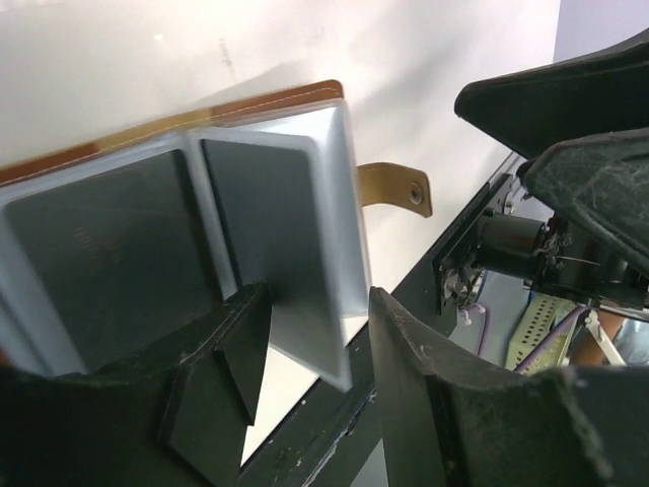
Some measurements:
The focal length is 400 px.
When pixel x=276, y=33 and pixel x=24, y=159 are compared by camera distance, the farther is pixel x=276, y=33.
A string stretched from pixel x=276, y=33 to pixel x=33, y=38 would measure 89 millimeters.
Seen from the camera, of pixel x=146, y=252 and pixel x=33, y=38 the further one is pixel x=146, y=252.
